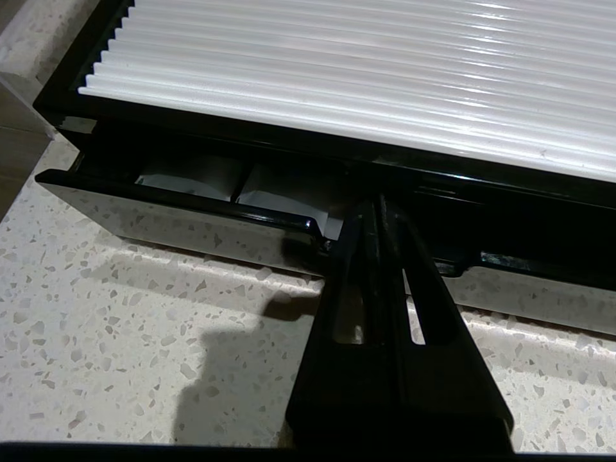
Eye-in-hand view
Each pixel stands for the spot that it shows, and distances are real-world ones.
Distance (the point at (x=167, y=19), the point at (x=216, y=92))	3.6 centimetres
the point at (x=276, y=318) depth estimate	15.3 centimetres
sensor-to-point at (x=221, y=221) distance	12.1 centimetres
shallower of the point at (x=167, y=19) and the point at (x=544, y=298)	the point at (x=544, y=298)
